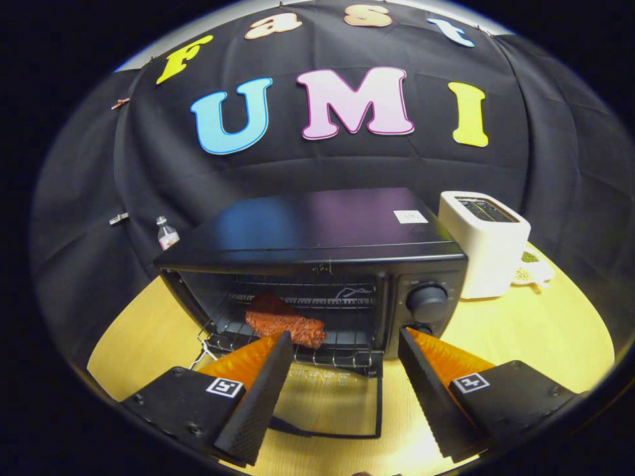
Prompt: How much further from the camera does the point at <368, 395> appear to be than the point at <369, 274> (metres)? Round it. Reply in plain English.
Response: The point at <368, 395> sits deeper in the scene than the point at <369, 274>, by 0.03 meters.

Prompt: Tell me: the point at <207, 123> or the point at <272, 297>, which is nearer the camera? Reply in plain English.
Response: Comparing the point at <207, 123> with the point at <272, 297>, the nearer to the camera is the point at <272, 297>.

Prompt: Where along the depth axis is the point at <259, 254>, counting from the camera (metres)? Round it. Reply in plain English.
Response: From where the picture was taken, the point at <259, 254> is about 0.18 meters away.

